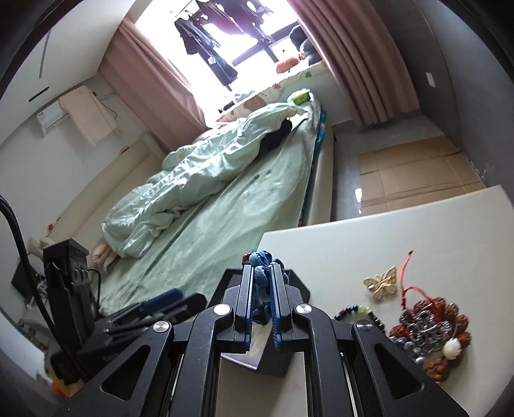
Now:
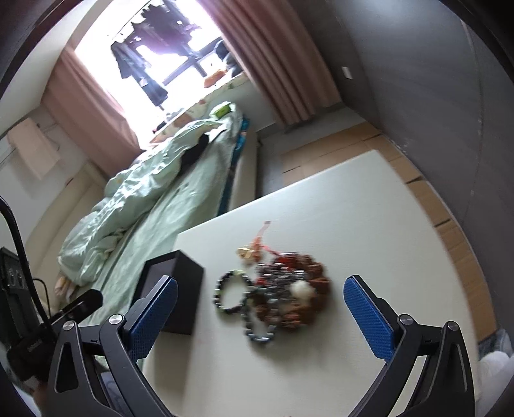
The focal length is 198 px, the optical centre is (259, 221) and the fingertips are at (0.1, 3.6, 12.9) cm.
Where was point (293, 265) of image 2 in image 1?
[441, 316]
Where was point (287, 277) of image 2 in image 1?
[433, 330]
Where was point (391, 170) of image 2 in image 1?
out of view
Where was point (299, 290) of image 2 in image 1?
[451, 349]
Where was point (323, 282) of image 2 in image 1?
[467, 339]
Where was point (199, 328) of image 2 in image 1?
[299, 371]
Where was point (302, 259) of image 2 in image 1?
[450, 309]
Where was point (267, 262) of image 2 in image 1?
[406, 305]
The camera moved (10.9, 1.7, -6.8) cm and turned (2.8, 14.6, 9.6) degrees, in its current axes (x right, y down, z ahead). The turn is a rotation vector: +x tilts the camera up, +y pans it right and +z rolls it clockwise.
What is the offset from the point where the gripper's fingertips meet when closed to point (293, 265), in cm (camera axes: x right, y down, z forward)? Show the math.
Match in image 1: (441, 316)
Lens distortion: too large to triangulate
Depth ≈ 20.6 cm
Right of the camera = (x - centre x) × depth / focal length = (293 - 259) × 20.6 / 198 = 3.5 cm
Down from the camera = (y - centre y) × depth / focal length = (265 - 221) × 20.6 / 198 = 4.6 cm
From the fingertips = (right, down, depth) - fingertips = (3.5, 4.6, 20.6) - (0.1, 3.6, 12.9) = (3.4, 1.0, 7.7) cm
Between the fingers? no
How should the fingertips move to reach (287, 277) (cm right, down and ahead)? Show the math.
Match in image 1: (433, 330)
Lens distortion: too large to triangulate
Depth ≈ 20.1 cm
Right of the camera ≈ 2.9 cm
Down from the camera ≈ 5.9 cm
From the fingertips = (right, down, depth) - fingertips = (2.9, 5.9, 20.1) - (0.1, 3.6, 12.9) = (2.8, 2.3, 7.2) cm
Between the fingers? no
